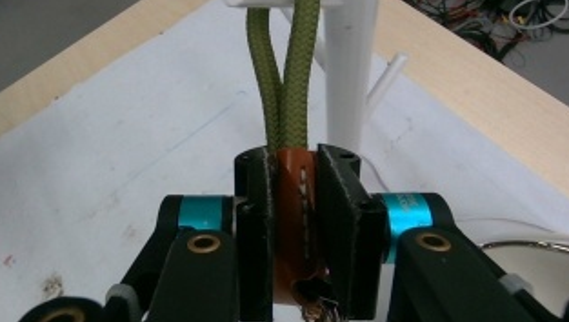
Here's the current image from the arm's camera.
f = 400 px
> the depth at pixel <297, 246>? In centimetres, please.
9.3 cm.
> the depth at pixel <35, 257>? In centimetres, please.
30.8 cm.
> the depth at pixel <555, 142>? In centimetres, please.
32.9 cm.
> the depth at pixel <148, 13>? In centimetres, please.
45.4 cm.
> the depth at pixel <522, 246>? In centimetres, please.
18.5 cm.
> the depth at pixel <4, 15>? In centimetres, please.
144.0 cm.
